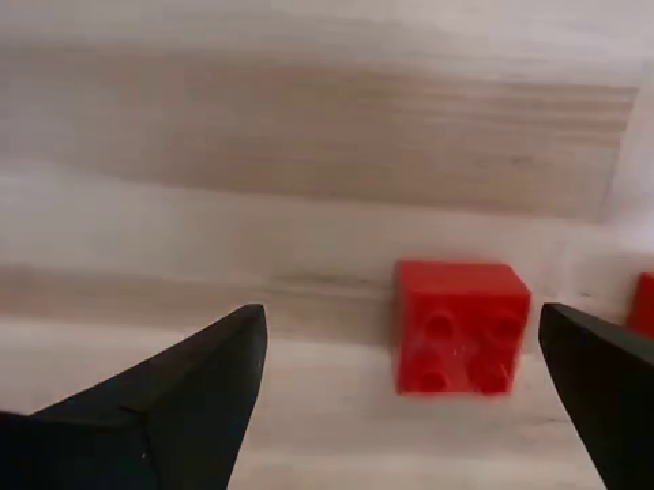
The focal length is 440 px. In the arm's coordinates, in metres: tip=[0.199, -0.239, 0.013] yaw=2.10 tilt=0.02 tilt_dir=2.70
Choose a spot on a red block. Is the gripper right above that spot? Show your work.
Red block: at (462, 300)
Where the gripper would land: (409, 313)
Error right in the image: about 0.013 m
Error up in the image: about 0.004 m
Image right, in the arm's axes = (cos(yaw), sin(yaw)) = (cos(2.10), sin(2.10)) = (-0.505, 0.863)
Image up, in the arm's axes = (-sin(yaw), cos(yaw)) = (-0.863, -0.505)
Move = error right * image right + error up * image up = 0.013 * (-0.505, 0.863) + 0.004 * (-0.863, -0.505) = (-0.010, 0.009) m
Goal = tip + move = (0.199, -0.239) + (-0.010, 0.009) = (0.189, -0.230) m
Length of the move = sqrt((-0.010)^2 + 0.009^2) = 0.013 m
Lined up (within 0.02 m)? 0.013 < 0.02, so yes
